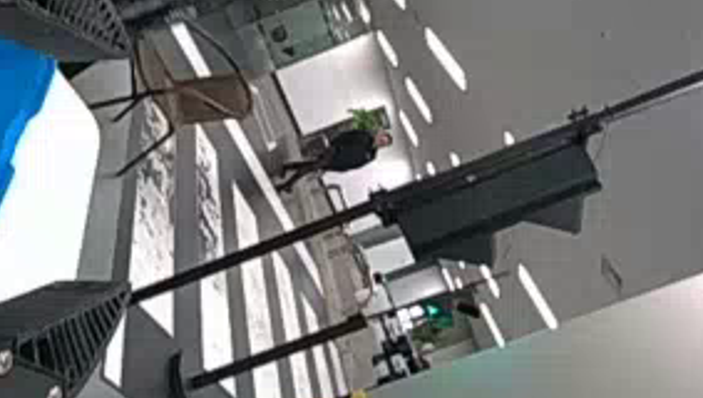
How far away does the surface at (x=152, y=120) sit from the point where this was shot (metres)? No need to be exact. 3.30
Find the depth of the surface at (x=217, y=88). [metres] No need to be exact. 2.33
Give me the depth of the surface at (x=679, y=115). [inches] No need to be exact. 111
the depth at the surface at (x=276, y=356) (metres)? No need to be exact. 2.51
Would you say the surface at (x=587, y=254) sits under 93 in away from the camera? No.
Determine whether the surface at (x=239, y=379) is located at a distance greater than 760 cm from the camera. No.
